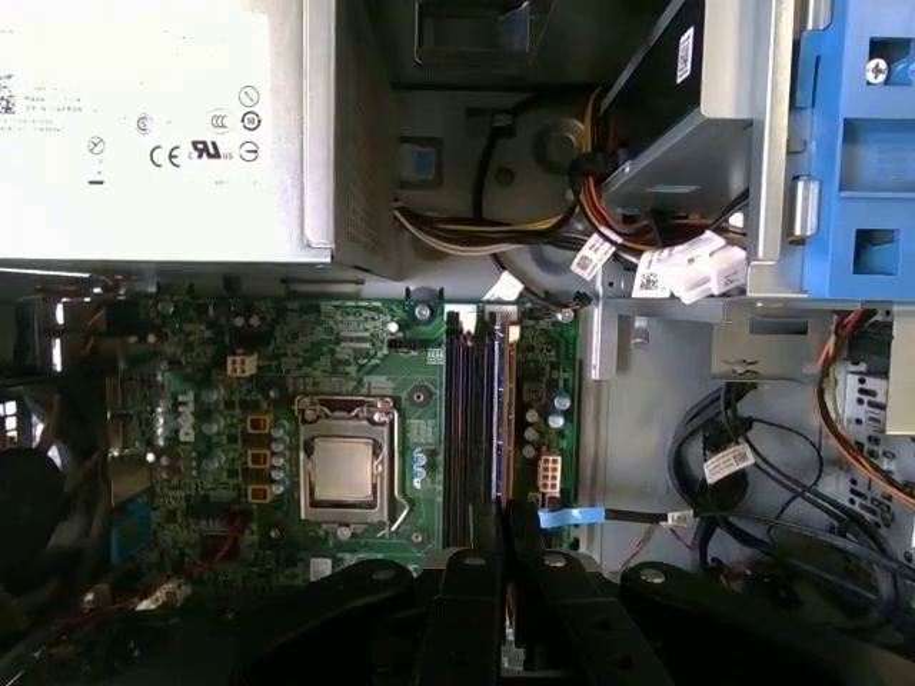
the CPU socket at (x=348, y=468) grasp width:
5 centimetres
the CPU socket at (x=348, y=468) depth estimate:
29 centimetres
